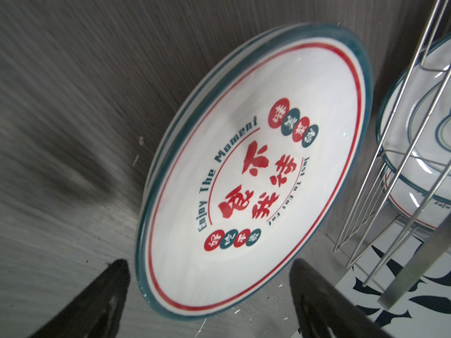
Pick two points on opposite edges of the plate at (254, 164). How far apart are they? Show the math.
Real size ≈ 17.6 cm
Opposite edges: (155, 309), (344, 29)
Apparent size = √((344 − 155)² + (309 − 29)²) = 338 px
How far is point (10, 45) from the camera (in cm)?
6.6
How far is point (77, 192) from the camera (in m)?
0.099
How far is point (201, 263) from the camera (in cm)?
13.6
